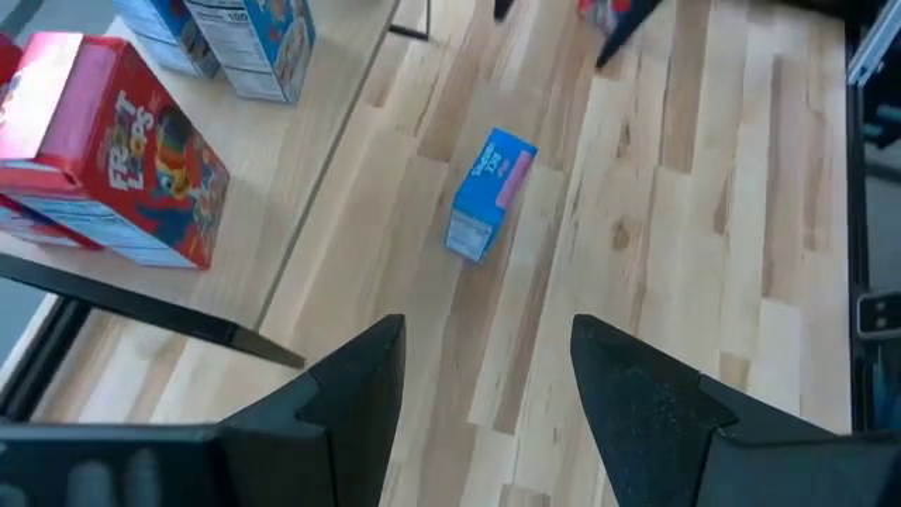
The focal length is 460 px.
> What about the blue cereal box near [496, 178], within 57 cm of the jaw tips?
Yes.
